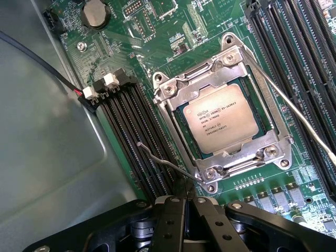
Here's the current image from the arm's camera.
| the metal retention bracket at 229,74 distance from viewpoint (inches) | 5.4 |
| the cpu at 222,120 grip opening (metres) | 0.043 |
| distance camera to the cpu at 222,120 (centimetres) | 14.3 |
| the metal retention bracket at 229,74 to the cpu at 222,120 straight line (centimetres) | 3.1 |
